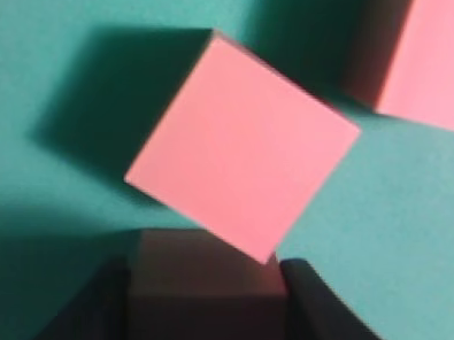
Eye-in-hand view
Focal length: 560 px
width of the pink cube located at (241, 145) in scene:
1.2 inches
